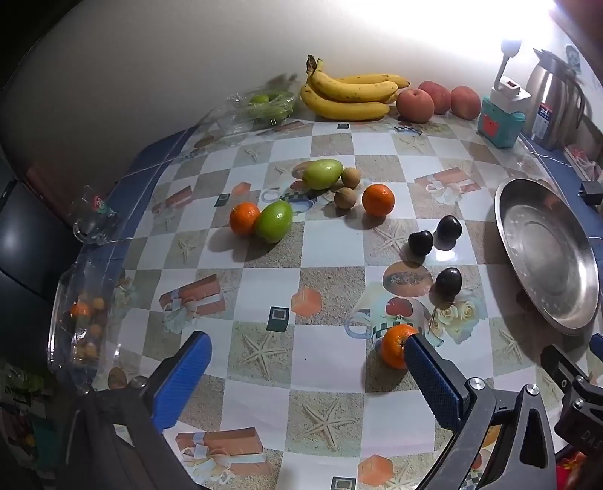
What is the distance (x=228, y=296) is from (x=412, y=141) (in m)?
0.364

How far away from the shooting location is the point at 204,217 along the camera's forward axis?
0.316 m

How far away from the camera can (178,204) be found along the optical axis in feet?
1.136

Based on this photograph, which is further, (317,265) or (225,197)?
(225,197)

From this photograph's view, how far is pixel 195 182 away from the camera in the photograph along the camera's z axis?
361 mm

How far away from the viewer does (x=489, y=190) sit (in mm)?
249

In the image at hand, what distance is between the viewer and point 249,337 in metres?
0.222

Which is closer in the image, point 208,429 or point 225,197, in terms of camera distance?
point 208,429

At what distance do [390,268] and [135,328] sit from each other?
0.335m

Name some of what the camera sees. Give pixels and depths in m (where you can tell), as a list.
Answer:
- clear tub [81, 320]
- desk [328, 362]: 0.198 m
- green fruit [274, 221]: 0.246 m
- orange [244, 218]: 0.255 m

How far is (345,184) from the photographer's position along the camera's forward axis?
0.931 ft

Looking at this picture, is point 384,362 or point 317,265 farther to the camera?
point 317,265

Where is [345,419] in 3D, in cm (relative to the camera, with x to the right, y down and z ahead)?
(3.5, 13.6, 17.0)

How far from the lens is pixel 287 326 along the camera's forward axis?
21.9 centimetres

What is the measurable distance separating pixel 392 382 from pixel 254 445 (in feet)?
0.471

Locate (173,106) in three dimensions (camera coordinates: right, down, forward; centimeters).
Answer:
(-36.9, -44.4, 45.7)

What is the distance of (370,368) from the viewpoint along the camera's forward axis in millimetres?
188

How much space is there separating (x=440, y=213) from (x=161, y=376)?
0.305m
